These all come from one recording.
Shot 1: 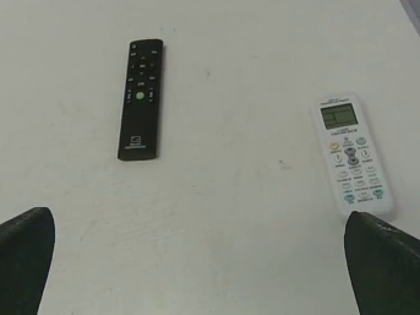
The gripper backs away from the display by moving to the left.
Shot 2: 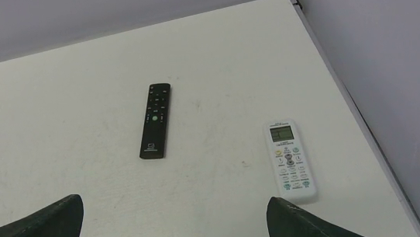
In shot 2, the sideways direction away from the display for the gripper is left.
